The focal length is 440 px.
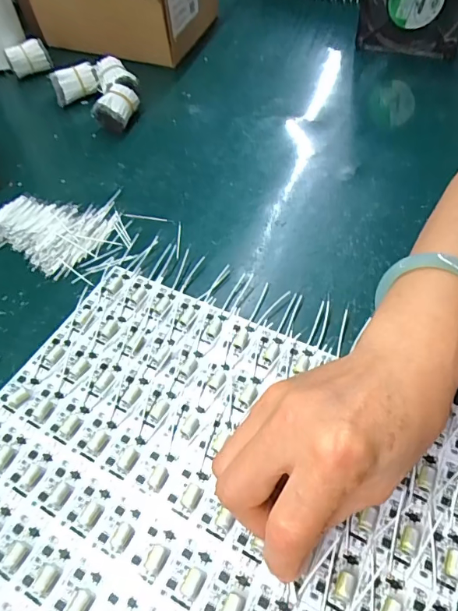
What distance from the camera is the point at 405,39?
53.8 centimetres

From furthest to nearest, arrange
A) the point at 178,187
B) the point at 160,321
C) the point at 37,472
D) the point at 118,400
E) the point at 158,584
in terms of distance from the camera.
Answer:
the point at 178,187
the point at 160,321
the point at 118,400
the point at 37,472
the point at 158,584

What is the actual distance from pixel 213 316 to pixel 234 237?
8.5cm

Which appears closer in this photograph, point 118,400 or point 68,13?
point 118,400

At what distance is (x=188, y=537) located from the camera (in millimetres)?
239

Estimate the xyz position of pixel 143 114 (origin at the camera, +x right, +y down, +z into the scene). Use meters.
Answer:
(-0.094, -0.211, 0.489)

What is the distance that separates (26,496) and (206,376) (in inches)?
4.99

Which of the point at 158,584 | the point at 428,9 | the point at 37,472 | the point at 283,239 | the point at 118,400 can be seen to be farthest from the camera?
the point at 428,9

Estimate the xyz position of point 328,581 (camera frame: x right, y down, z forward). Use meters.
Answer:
(0.050, 0.140, 0.224)

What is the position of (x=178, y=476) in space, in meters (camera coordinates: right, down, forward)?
(-0.029, 0.100, 0.259)

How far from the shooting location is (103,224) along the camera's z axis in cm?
38.9

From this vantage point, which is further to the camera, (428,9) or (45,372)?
(428,9)

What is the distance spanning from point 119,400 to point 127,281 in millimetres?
101

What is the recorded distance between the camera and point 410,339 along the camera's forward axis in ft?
0.74

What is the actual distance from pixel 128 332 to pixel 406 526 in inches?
8.39

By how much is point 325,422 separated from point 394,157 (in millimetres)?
335

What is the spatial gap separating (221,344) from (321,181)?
0.20 m

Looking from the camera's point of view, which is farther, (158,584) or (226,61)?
(226,61)

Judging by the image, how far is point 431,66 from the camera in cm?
53.9

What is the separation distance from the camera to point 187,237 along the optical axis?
378mm

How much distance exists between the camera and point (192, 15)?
54.8cm

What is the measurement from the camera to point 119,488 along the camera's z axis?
0.26 meters

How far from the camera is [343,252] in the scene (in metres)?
0.36
